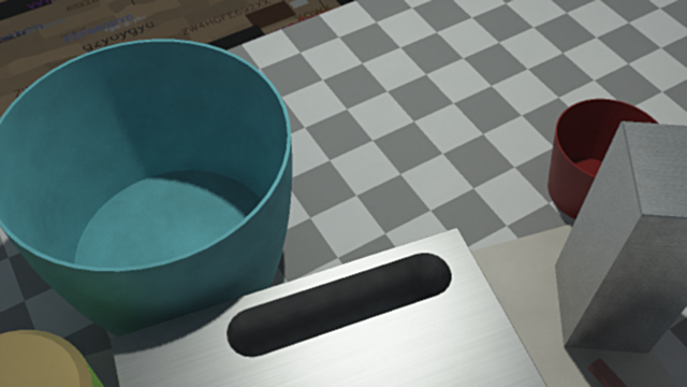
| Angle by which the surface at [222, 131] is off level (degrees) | 81 |
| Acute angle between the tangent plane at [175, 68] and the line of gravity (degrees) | 2 |
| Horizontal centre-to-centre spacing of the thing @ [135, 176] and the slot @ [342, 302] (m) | 0.136 |
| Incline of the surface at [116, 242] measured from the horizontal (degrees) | 0 |
